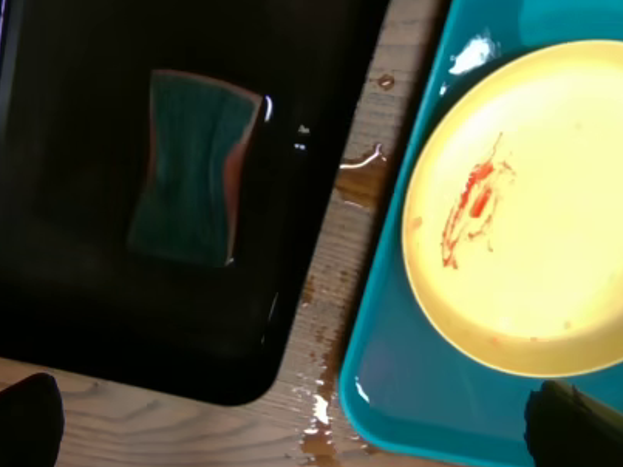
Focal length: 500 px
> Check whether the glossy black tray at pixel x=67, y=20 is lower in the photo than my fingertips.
no
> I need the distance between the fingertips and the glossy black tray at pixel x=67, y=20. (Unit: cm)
23.5
